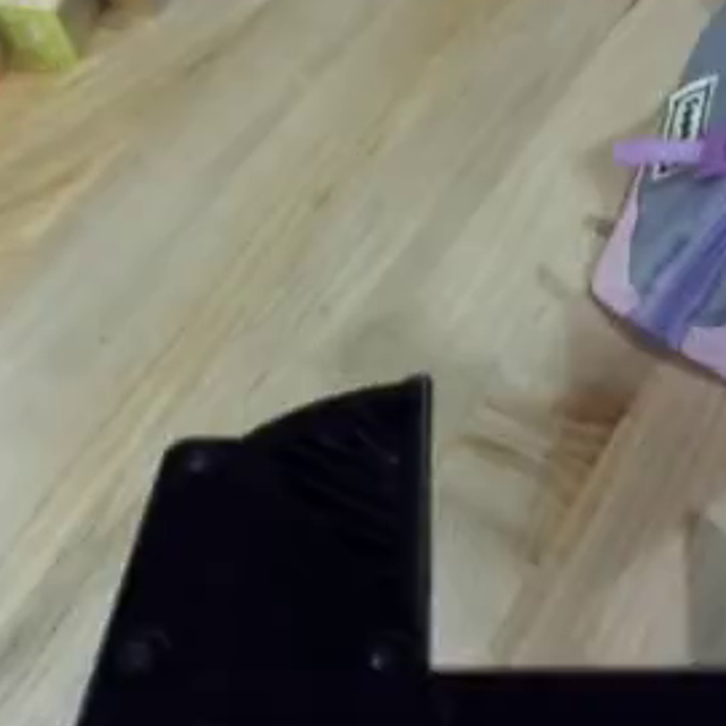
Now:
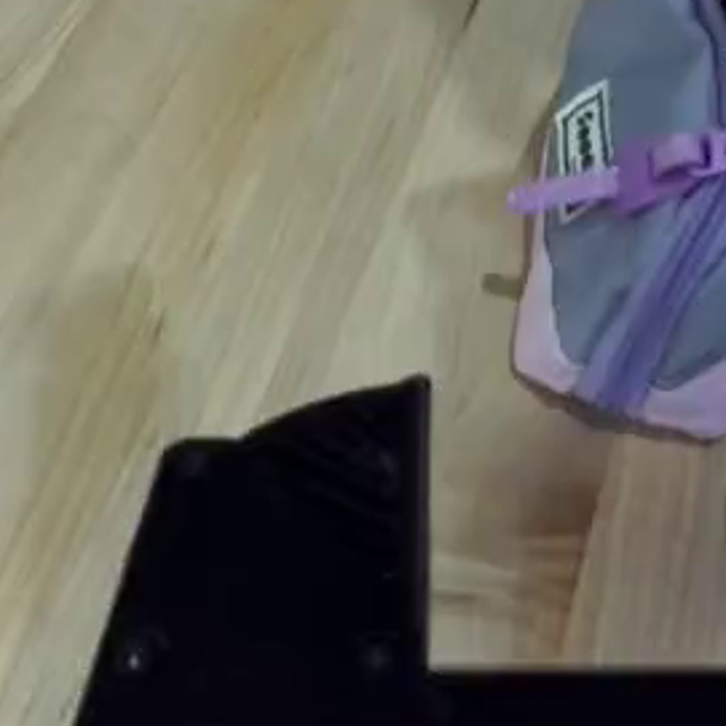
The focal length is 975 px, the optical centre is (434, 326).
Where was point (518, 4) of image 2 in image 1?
[676, 1]
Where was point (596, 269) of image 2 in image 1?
[669, 218]
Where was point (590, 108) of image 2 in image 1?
[698, 95]
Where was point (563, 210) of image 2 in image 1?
[657, 167]
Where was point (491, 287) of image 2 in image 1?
[590, 225]
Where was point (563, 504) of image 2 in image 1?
[601, 401]
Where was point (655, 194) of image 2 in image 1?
[724, 167]
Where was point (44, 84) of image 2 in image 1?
out of view
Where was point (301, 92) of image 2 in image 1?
[478, 38]
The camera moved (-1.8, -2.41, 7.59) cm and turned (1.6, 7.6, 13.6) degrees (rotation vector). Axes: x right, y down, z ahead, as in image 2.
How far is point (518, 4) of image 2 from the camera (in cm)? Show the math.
Same point in image 1: (676, 1)
Lens distortion: small
Corrected for the turn = (676, 1) rotated by (-1.6, -7.6, -13.6) degrees = (465, 5)
Parallax in x = 465 - 518 = -53 px
Pixels from centre = 465 - 434 = 31 px
Depth = (focal length * move right - pixels from centre * move ahead) / parallax = (975 * (-1.8) - 31 * 7.59) / (-53) = (-1755 - 235.29) / (-53) = -1990.29 / (-53) = 37.6 cm
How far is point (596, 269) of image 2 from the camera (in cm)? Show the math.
Same point in image 1: (669, 218)
Lens distortion: small
Corrected for the turn = (669, 218) rotated by (-1.6, -7.6, -13.6) degrees = (509, 211)
Parallax in x = 509 - 596 = -87 px
Pixels from centre = 509 - 434 = 75 px
Depth = (focal length * move right - pixels from centre * move ahead) / parallax = (975 * (-1.8) - 75 * 7.59) / (-87) = (-1755 - 569.25) / (-87) = -2324.25 / (-87) = 26.7 cm
